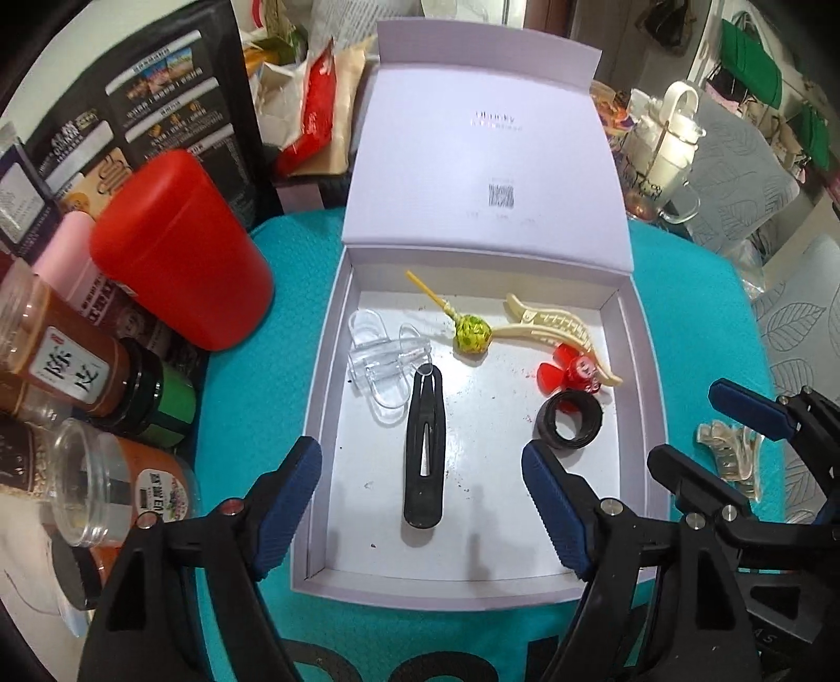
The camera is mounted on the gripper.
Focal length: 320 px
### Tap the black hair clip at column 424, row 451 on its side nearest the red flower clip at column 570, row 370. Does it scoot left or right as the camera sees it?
left

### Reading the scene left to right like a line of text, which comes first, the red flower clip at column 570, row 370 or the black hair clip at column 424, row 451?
the black hair clip

